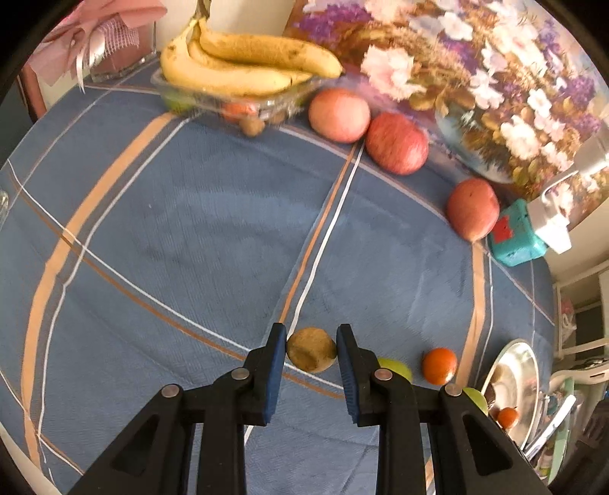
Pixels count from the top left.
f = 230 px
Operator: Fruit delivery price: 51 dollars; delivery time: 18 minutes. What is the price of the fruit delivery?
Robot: 51 dollars
Operator: Estimate how far the small brown fruit at (311,349) lies from pixel (279,107) in the physical scene. Tell me briefly.
Robot: The distance is about 20.3 centimeters.
Operator: Pixel (203,298) or pixel (418,124): which one is nearer the camera? Tell me briefly.
Robot: I'd say pixel (203,298).
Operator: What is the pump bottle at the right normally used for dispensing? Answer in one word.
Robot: Soap
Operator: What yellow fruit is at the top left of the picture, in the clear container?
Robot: Bananas
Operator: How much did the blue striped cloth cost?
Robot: I can't tell from the photo what the cloth cost.
Operator: Range to the small brown fruit at (311,349)? Tell me briefly.
Robot: I'd estimate 10.9 centimeters.
